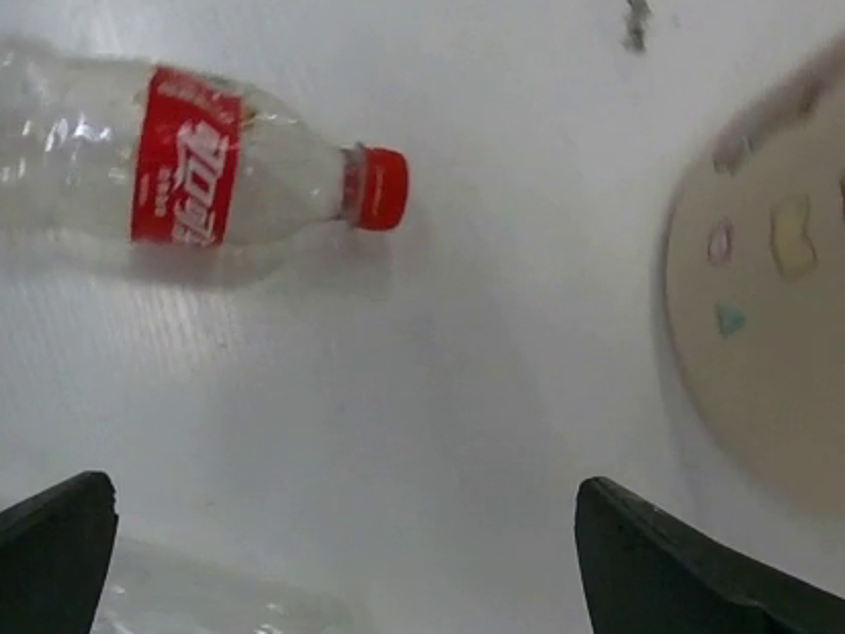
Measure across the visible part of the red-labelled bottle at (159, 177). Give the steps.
Physical span ≈ 5.8 cm
Edges: (153, 242), (171, 65)
Span in pixels = √((171 − 153)² + (242 − 65)²) = 178 px
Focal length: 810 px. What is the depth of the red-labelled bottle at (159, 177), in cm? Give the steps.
Depth = focal length × physical span ÷ span in pixels = 810 × 5.8 ÷ 178 = 26.4 cm
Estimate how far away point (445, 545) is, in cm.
32.1
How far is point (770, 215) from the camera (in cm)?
27.9
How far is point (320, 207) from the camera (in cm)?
28.4
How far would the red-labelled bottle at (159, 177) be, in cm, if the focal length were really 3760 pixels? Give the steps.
Depth = focal length × physical span ÷ span in pixels = 3760 × 5.8 ÷ 178 = 122.5 cm
